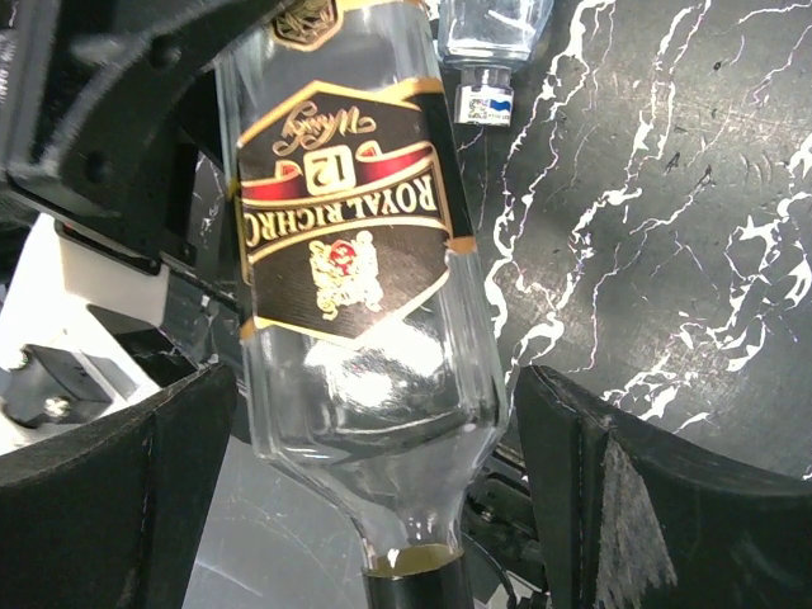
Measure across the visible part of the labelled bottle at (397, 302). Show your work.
Actual span ≈ 6.1 cm
Endpoints: (248, 317), (483, 294)
Apparent span = √((483 − 248)² + (317 − 294)²) = 236 px
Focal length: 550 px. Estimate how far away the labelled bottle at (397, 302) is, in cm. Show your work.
Distance = focal length × actual span / apparent span = 550 × 6.1 / 236 = 14.2 cm
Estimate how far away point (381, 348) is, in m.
0.13
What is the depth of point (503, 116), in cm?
31.8
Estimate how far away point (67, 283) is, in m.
0.16
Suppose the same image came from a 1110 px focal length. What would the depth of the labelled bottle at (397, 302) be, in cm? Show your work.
Distance = focal length × actual span / apparent span = 1110 × 6.1 / 236 = 28.7 cm
